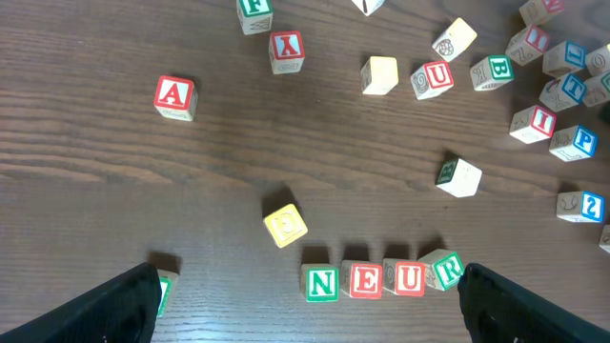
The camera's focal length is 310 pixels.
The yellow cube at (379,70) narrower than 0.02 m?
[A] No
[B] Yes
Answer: [A] No
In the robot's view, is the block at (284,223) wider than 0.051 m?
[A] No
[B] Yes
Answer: [A] No
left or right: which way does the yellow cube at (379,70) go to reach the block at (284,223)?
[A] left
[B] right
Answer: [A] left
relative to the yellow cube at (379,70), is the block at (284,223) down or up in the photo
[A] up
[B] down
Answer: [B] down
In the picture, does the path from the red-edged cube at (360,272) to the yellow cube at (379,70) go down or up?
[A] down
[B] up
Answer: [B] up
